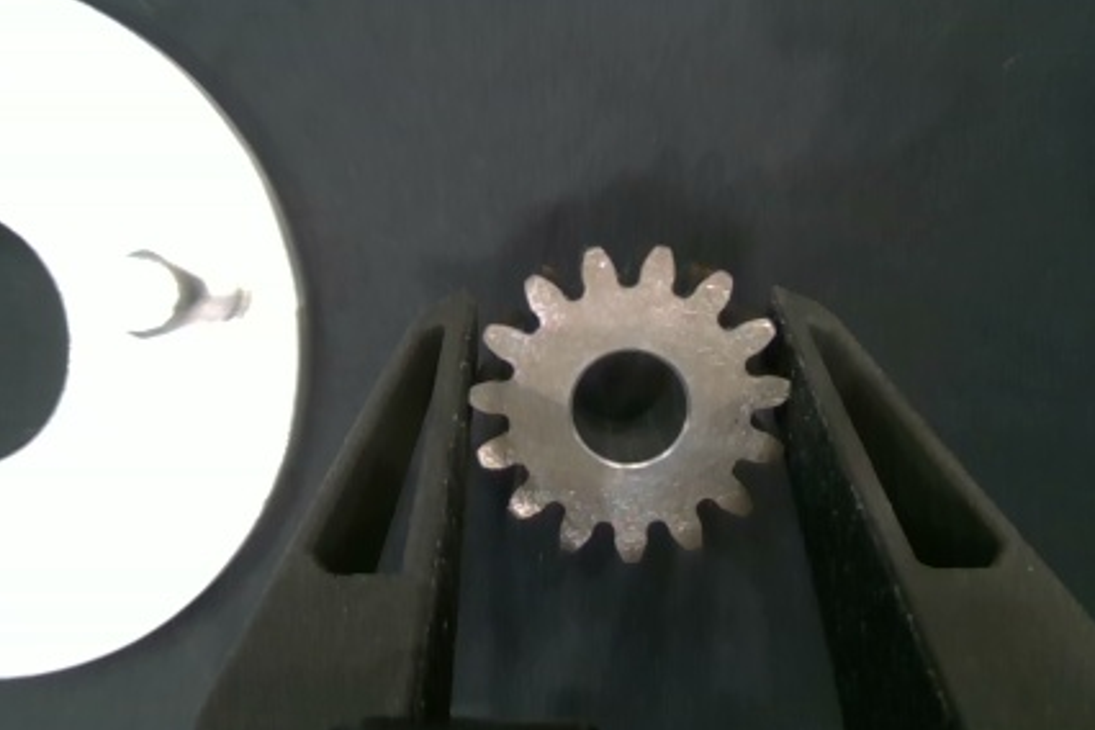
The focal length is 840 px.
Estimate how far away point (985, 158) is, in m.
0.15
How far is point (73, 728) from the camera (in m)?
0.18
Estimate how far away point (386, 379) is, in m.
0.10
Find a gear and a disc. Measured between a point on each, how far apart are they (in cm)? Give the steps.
Gear: at (628, 492), depth: about 10.9 cm
Disc: at (1, 109), depth: about 15.5 cm
Offset across the image: about 13.0 cm
Depth offset = 15.5 - 10.9 = 4.6 cm
Total distance = sqrt(offset across the image^2 + depth offset^2) = sqrt(13.0^2 + 4.6^2) = 13.8 cm
